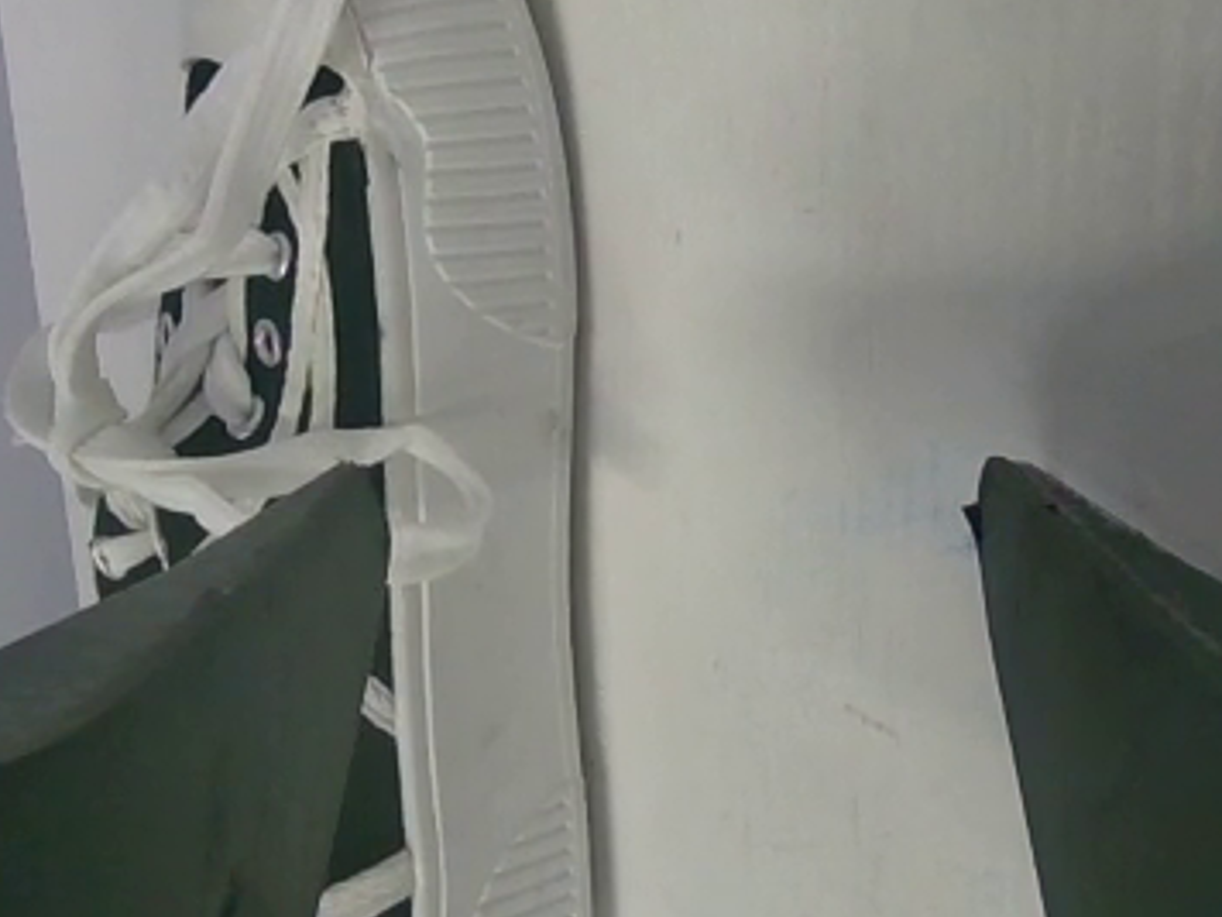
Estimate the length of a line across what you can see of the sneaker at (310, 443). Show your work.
Actual size: about 9.1 cm
Endpoints: (47, 450), (569, 437)
Size in pixels = sqrt((569 - 47)^2 + (450 - 437)^2) = 522 px
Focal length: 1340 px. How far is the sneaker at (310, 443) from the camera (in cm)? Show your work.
Distance from the camera = focal length * actual size / size in pixels = 1340 * 9.1 / 522 = 23.4 cm
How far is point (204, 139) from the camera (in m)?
0.216
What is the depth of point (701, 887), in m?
0.230
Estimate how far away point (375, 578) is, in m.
0.143
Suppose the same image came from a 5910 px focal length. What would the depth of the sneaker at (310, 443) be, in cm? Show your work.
Distance from the camera = focal length * actual size / size in pixels = 5910 * 9.1 / 522 = 103.0 cm
